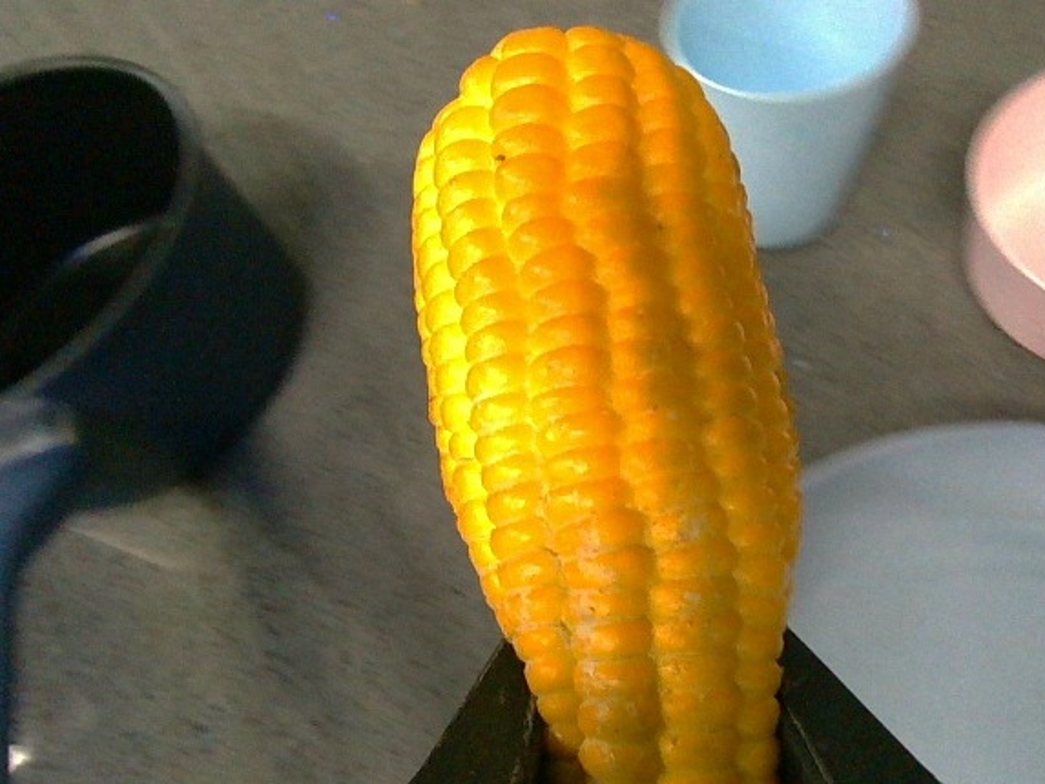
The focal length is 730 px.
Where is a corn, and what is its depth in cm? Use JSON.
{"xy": [610, 405], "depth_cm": 7.4}
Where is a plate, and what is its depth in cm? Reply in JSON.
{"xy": [982, 566], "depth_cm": 21.8}
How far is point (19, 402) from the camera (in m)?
0.210
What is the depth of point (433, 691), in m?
0.235
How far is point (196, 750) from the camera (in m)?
0.239
